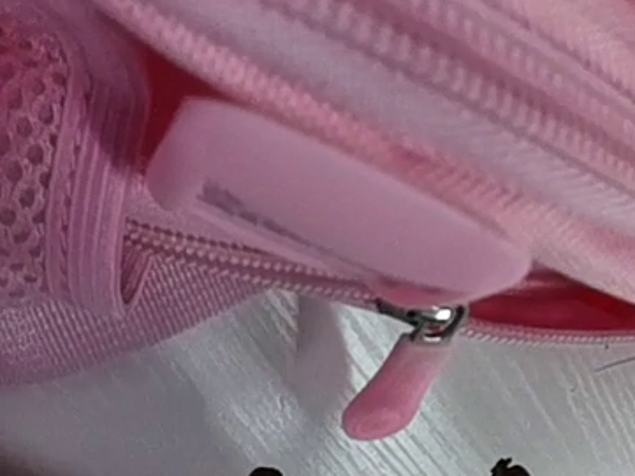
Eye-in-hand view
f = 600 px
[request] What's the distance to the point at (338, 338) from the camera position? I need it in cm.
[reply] Around 12.5 cm
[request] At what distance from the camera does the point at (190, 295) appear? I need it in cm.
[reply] Around 11.0 cm
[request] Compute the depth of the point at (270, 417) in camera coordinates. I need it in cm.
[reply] Around 12.1 cm
